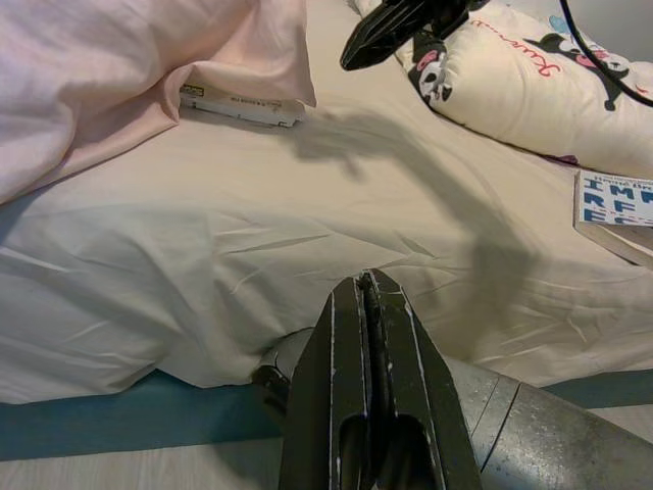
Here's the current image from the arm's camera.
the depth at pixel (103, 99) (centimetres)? 30.5 cm.
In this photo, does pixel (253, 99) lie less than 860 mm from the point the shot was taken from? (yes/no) Yes.
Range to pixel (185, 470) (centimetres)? 56.5 cm.
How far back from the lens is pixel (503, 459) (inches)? 9.9 in.
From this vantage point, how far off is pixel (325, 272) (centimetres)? 36.8 cm.
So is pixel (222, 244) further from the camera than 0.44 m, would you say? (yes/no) No.
